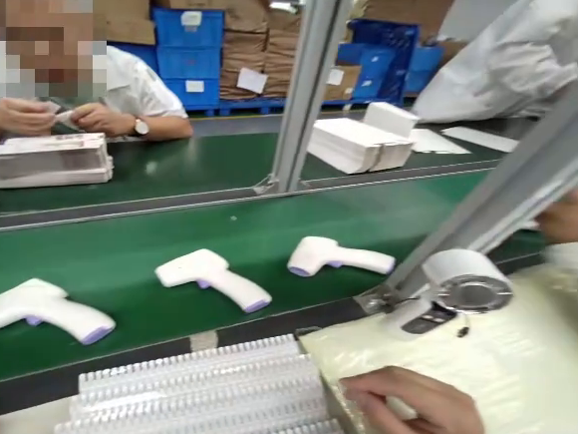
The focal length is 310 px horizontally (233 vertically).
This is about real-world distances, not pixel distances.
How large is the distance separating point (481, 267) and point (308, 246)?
0.741ft

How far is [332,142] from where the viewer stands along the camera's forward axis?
744 mm

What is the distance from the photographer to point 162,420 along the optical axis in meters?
0.23

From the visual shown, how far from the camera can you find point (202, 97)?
2.68 meters

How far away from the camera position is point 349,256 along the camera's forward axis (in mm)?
473

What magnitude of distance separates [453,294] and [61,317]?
1.280 feet

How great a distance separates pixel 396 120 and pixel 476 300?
701mm

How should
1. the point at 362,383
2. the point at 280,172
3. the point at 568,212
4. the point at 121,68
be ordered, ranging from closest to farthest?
the point at 362,383 < the point at 568,212 < the point at 280,172 < the point at 121,68

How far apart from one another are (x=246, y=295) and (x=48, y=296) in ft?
0.77

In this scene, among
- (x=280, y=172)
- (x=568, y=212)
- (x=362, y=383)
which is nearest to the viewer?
(x=362, y=383)

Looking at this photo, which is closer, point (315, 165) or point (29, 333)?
point (29, 333)

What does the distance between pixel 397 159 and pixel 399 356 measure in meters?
0.60

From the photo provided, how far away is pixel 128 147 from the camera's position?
76.2 centimetres

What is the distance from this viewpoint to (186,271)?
38.7cm

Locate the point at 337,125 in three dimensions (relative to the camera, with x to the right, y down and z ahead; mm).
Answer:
(105, -282, 790)

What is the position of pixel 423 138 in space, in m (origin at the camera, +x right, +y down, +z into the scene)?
(0.387, -0.305, 1.041)

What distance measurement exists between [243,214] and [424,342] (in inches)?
14.45

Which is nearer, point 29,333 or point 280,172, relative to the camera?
point 29,333

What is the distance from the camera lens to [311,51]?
1.446ft

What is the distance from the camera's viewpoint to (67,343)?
294mm

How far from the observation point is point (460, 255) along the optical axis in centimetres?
30.7

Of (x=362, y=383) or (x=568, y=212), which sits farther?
(x=568, y=212)

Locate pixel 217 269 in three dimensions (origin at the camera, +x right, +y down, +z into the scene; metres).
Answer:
(-0.097, 0.092, 0.400)
